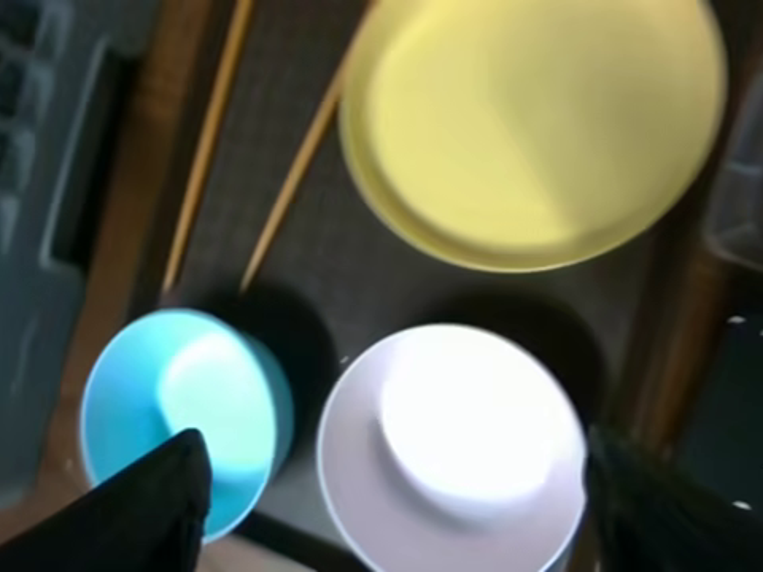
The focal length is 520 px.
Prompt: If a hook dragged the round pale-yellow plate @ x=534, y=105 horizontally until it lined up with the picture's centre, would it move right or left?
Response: Left.

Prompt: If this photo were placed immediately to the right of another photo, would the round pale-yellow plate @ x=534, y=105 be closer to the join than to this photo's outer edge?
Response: No.

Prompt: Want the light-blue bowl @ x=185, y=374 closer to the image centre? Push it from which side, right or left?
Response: Left.

